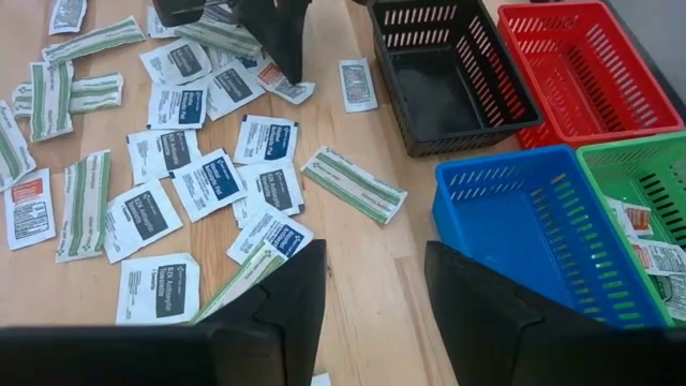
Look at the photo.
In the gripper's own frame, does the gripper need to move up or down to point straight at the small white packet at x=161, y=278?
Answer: The gripper should go down.
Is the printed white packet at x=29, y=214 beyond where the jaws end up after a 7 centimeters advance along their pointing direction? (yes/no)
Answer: Yes.
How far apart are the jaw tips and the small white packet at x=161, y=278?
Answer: 20.9 centimeters.
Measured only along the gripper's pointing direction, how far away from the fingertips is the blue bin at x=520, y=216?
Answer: That'd be 17.7 centimeters.
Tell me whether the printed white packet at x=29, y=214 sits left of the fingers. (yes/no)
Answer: Yes.
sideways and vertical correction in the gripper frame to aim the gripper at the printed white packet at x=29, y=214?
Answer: It's 25.3 centimeters left and 5.3 centimeters down.
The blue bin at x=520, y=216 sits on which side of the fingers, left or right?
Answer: My answer: right.
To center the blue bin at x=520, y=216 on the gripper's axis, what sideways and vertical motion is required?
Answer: You'd move 14.2 centimeters right and 6.6 centimeters down.
